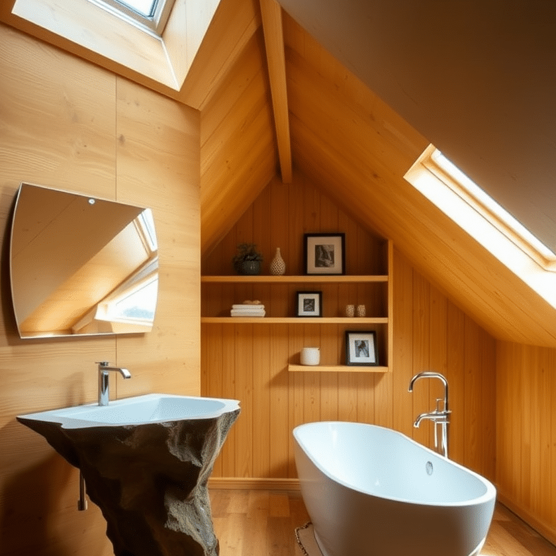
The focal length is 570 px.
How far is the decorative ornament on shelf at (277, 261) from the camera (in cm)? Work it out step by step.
Edges: (277, 246), (277, 275)
True size: about 20.6 cm
Apparent size = 275 - 246 = 29 px
Distance = focal length * true size / apparent size = 570 * 20.6 / 29 = 404.9 cm
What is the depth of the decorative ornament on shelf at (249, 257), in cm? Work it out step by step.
Edges: (247, 243), (247, 275)
True size: about 23.3 cm
Apparent size = 275 - 243 = 32 px
Distance = focal length * true size / apparent size = 570 * 23.3 / 32 = 415.0 cm
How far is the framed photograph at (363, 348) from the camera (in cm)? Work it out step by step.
Edges: (361, 331), (361, 366)
True size: about 25.4 cm
Apparent size = 366 - 331 = 35 px
Distance = focal length * true size / apparent size = 570 * 25.4 / 35 = 413.7 cm
